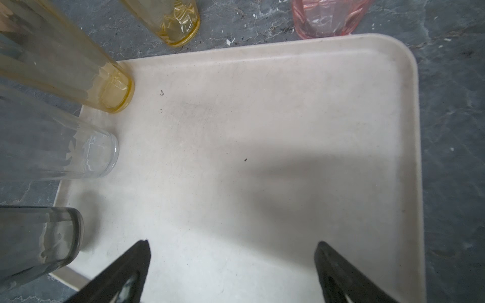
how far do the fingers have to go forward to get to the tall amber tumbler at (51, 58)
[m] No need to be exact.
0.12 m
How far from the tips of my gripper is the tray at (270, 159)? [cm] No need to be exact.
9 cm
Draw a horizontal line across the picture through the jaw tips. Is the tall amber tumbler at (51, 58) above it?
yes
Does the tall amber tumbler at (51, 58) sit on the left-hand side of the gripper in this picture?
yes
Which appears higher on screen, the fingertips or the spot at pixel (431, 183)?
the spot at pixel (431, 183)
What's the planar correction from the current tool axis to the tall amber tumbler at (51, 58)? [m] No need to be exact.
left by 0.17 m, up by 0.09 m
